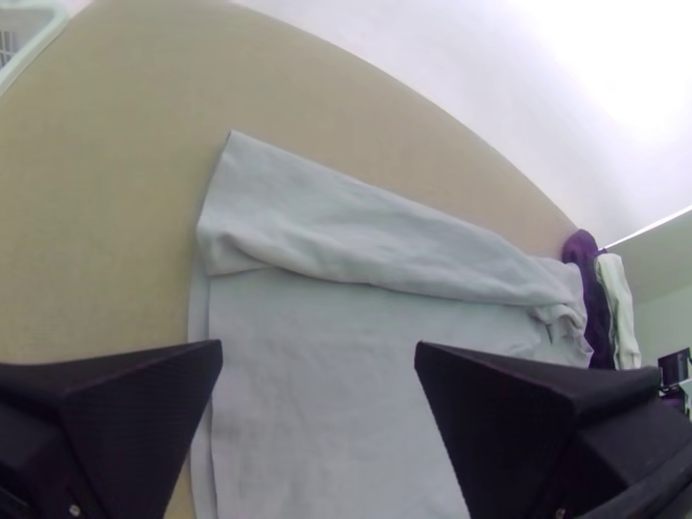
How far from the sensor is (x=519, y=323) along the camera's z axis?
0.399 m

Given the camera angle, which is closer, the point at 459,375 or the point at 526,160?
the point at 459,375

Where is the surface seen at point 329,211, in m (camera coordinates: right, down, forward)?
(-0.014, -0.039, 0.271)

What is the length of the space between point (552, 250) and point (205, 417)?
0.626m

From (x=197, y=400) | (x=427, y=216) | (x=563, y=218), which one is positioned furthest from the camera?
(x=563, y=218)

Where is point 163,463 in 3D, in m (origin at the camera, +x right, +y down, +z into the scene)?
(-0.046, 0.054, 0.065)

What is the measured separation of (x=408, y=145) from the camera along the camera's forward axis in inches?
15.54

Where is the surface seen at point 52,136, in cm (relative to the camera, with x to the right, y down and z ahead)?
(-23.2, -10.2, 17.4)

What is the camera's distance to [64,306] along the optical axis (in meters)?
0.154

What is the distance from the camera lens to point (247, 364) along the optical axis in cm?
20.9

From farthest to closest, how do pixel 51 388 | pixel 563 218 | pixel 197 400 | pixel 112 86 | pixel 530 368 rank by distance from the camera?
pixel 563 218, pixel 112 86, pixel 197 400, pixel 530 368, pixel 51 388

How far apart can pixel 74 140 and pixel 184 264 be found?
14.4cm

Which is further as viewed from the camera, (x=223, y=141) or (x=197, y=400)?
(x=223, y=141)

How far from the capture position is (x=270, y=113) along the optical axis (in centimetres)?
29.6

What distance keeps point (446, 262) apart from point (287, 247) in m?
0.165

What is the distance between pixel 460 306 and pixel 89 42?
19.38 inches

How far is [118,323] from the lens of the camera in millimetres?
173

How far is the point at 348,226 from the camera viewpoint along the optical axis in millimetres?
277

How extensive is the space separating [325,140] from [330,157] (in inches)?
0.83

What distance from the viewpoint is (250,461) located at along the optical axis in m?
0.187

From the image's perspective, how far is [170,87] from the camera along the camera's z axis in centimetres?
24.6

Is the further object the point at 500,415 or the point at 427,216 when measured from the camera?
the point at 427,216

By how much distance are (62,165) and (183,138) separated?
10.4 cm
